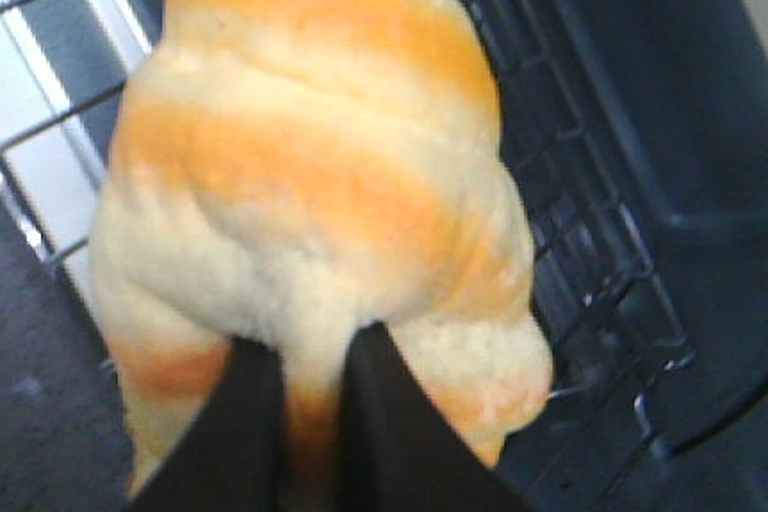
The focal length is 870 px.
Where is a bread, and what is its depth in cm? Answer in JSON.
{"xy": [309, 188], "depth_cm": 10.8}
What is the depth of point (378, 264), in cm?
10.9
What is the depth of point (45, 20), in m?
0.211
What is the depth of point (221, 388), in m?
0.096
